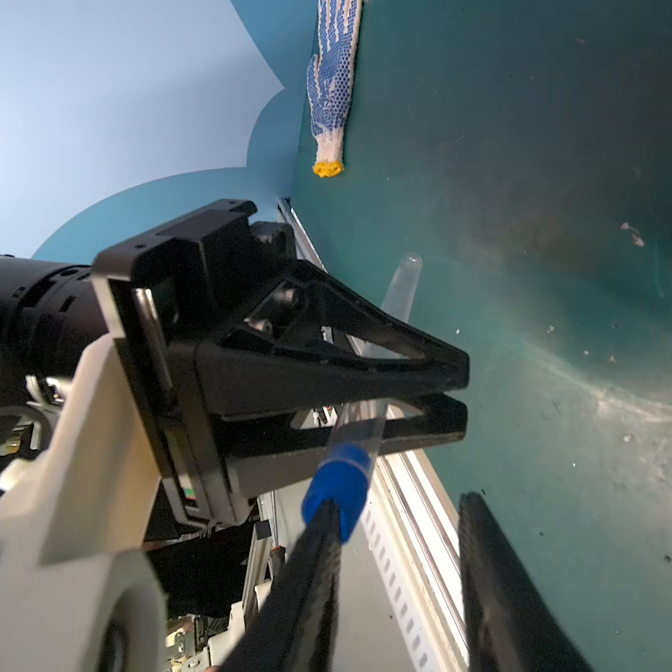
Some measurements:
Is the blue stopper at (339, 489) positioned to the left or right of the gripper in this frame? Pretty sure it's left.
